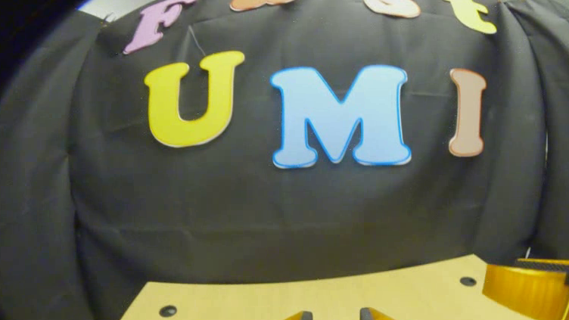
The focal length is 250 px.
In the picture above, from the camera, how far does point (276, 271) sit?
25.81 inches

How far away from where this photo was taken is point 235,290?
0.605 metres

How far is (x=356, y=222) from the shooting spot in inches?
24.78

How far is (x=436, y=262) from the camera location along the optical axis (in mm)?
642

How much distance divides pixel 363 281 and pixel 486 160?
0.590 m

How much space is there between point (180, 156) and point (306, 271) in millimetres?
532

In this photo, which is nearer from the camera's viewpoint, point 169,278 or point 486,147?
point 486,147

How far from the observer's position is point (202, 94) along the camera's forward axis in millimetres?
599

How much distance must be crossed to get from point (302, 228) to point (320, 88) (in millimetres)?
423

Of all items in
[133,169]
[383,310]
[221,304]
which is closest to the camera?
[383,310]

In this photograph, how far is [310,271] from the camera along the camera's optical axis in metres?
0.653

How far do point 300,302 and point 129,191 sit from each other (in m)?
0.638

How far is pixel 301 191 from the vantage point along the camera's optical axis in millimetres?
626

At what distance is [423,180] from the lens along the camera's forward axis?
23.99 inches

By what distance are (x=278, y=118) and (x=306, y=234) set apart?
36.2cm

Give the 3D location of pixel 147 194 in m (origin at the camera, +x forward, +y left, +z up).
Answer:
(0.647, 0.420, -0.093)

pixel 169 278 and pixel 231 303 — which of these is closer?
pixel 231 303

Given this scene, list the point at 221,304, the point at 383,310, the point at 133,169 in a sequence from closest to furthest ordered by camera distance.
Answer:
the point at 383,310 → the point at 221,304 → the point at 133,169

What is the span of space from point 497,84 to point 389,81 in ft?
1.187

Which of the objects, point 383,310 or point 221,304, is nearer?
point 383,310

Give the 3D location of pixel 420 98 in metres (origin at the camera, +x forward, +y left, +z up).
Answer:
(0.572, -0.354, 0.211)

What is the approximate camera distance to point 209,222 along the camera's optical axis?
647 millimetres

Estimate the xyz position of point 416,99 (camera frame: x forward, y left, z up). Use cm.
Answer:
(57.3, -34.2, 20.6)
